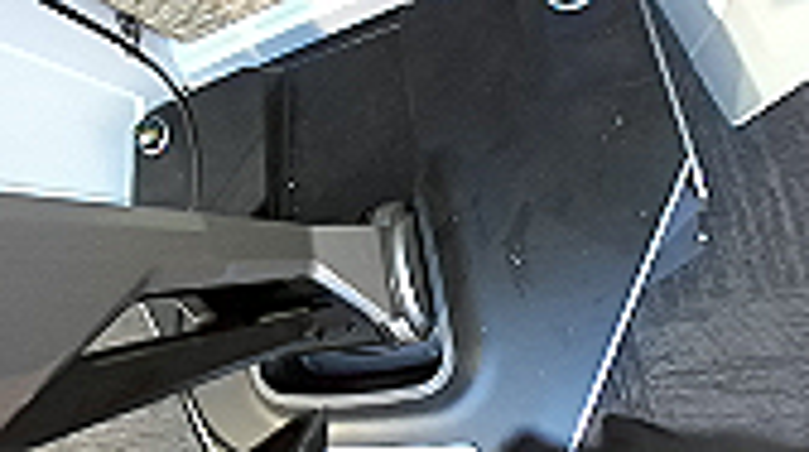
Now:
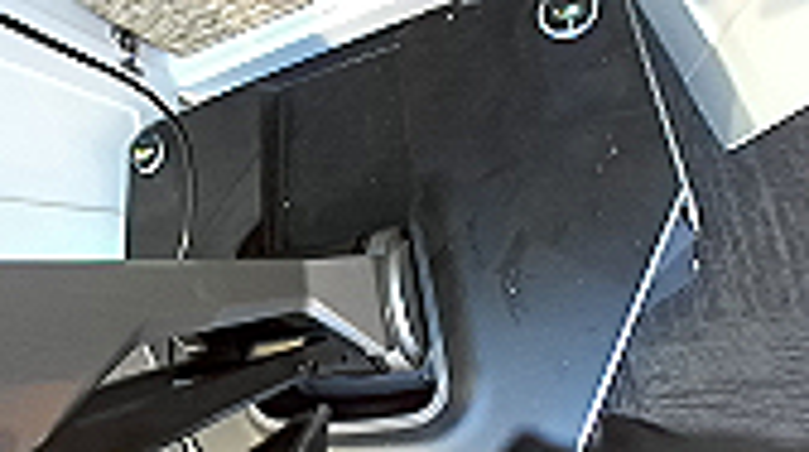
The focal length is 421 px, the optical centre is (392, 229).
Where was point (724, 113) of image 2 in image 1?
[730, 87]
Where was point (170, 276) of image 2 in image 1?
[178, 227]
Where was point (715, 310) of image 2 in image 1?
[719, 286]
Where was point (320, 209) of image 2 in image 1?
[324, 188]
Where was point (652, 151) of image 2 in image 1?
[657, 121]
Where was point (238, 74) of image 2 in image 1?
[240, 60]
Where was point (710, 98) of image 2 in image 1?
[715, 72]
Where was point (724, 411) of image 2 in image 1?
[729, 387]
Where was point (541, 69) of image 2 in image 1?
[545, 42]
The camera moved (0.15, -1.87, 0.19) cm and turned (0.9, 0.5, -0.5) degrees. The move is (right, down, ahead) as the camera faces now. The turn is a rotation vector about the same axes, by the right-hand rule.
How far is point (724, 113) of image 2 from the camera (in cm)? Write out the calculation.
Match in image 1: (730, 87)
Lens distortion: small
Corrected for the turn = (730, 87) rotated by (-0.9, -0.5, 0.5) degrees = (723, 98)
Disparity in y = 98 - 113 = -15 px
Pixels from centre = 98 - 229 = -131 px
Depth = (focal length * move down - pixels from centre * move ahead) / disparity = (421 * (-1.87) - (-131) * 0.19) / (-15) = (-787.27 - (-24.89)) / (-15) = -762.38 / (-15) = 50.8 cm
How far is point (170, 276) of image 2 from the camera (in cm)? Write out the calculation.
Match in image 1: (178, 227)
Lens distortion: small
Corrected for the turn = (178, 227) rotated by (-0.9, -0.5, 0.5) degrees = (173, 232)
Disparity in y = 232 - 276 = -44 px
Pixels from centre = 232 - 229 = 3 px
Depth = (focal length * move down - pixels from centre * move ahead) / disparity = (421 * (-1.87) - 3 * 0.19) / (-44) = (-787.27 - 0.57) / (-44) = -787.84 / (-44) = 17.9 cm
